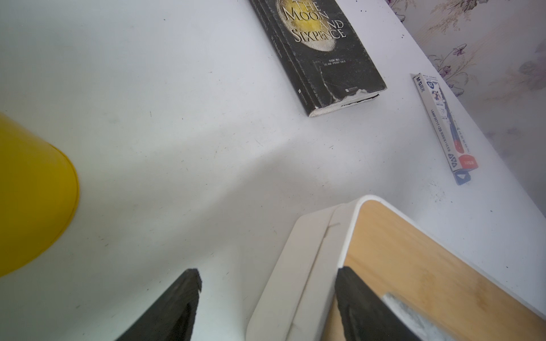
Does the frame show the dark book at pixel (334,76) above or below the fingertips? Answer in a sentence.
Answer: The dark book at pixel (334,76) appears above the fingertips in the frame.
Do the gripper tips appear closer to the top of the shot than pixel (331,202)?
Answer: No.
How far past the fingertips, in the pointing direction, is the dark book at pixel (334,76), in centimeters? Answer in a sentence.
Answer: Only counting the approach direction, the dark book at pixel (334,76) is forward of the fingertip plane by 22.3 cm.
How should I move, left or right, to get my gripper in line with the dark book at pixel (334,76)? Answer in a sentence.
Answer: To line up with the dark book at pixel (334,76), the gripper must shift right.
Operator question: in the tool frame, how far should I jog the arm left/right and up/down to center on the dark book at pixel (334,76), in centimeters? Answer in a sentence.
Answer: To line the gripper up with the dark book at pixel (334,76) in its own frame, it should move 8.9 cm right and 7.5 cm up.
